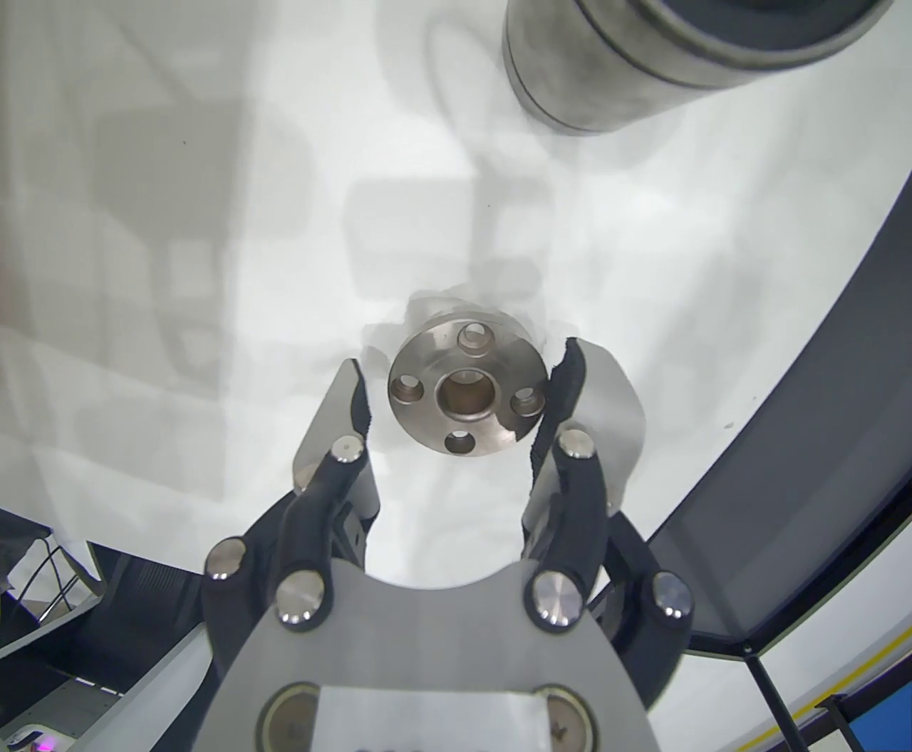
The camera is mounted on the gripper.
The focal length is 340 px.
Operator: Using clock directions with 12 straight ahead, is the metal cylinder at pixel (640, 65) nearer 9 o'clock or 3 o'clock for someone in front of the camera facing it?
Robot: 9 o'clock.
Operator: Sliding the metal cylinder at pixel (640, 65) straight sideways out of the frame, which way is the shorter trip, left or right?
Robot: Right.
